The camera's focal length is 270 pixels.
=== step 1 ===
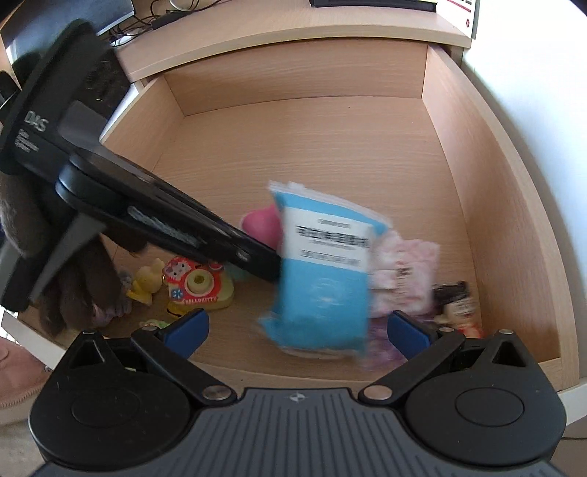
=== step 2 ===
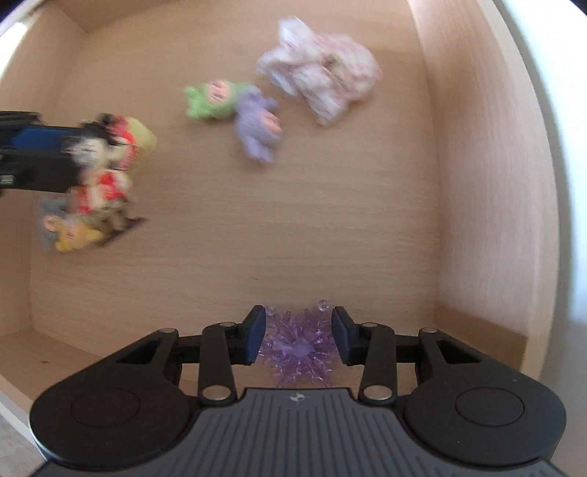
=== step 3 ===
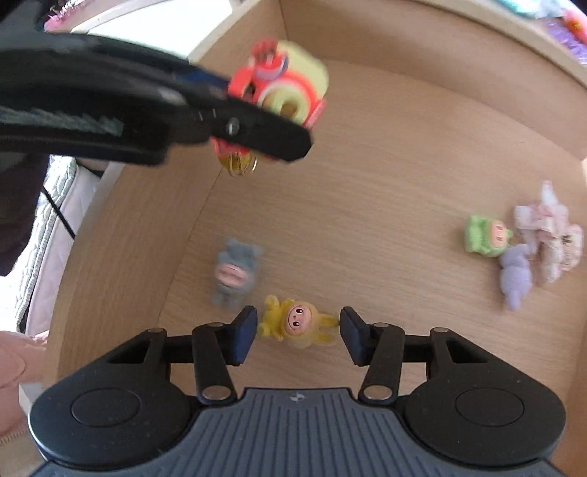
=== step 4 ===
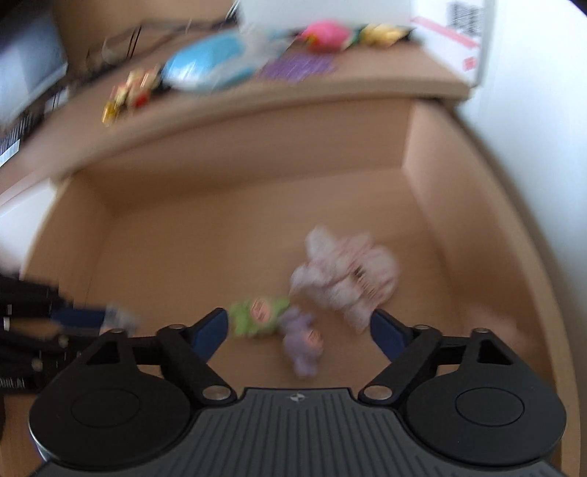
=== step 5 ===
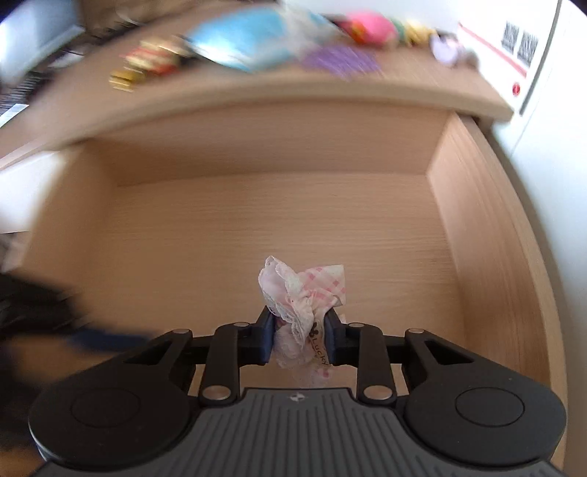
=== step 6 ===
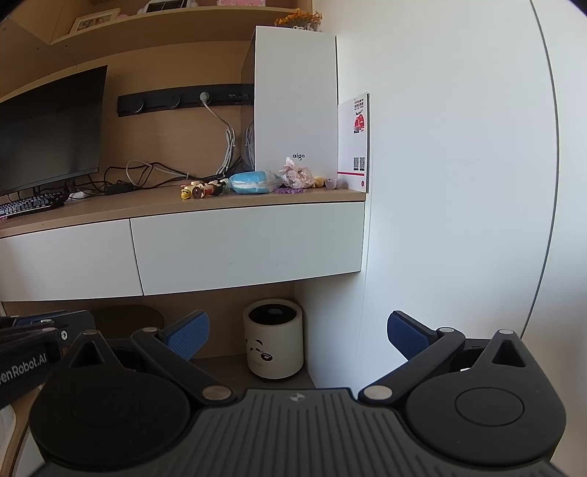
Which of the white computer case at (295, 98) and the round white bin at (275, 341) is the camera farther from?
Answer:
The round white bin.
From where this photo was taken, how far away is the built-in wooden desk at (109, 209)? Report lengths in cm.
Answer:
Around 44.3 cm.
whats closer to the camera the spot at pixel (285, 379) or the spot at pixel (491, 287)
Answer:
The spot at pixel (491, 287).
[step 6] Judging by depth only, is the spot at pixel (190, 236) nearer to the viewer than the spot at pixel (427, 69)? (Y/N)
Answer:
N.
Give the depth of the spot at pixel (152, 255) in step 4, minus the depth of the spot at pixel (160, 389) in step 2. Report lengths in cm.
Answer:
20.4 cm.
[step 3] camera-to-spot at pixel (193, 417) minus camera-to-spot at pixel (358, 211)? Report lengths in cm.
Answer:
Around -14.6 cm.
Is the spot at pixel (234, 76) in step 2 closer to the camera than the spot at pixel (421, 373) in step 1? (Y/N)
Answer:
N.
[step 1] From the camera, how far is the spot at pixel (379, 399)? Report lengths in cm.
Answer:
Around 5.2 cm.
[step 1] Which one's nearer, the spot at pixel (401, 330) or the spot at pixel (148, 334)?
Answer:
The spot at pixel (148, 334).
